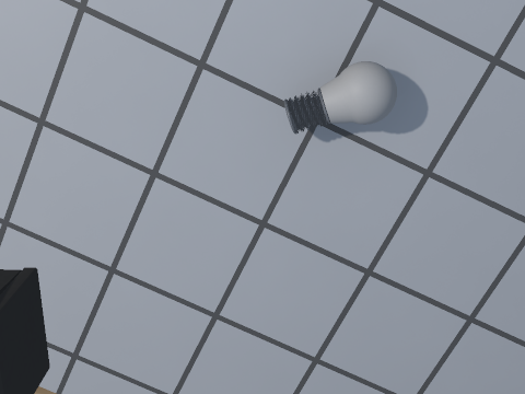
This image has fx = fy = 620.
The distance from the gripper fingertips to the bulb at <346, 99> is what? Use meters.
approximately 0.178 m

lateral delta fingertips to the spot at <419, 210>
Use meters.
0.055 m to the right

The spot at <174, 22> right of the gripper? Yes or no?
no

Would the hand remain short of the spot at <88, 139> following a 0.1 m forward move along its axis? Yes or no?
yes

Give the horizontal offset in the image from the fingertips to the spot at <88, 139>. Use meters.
0.106 m to the left

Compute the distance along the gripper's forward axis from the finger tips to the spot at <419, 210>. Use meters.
approximately 0.201 m

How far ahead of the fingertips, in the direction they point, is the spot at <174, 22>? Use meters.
approximately 0.204 m

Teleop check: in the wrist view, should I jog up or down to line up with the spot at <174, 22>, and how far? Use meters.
0.028 m up

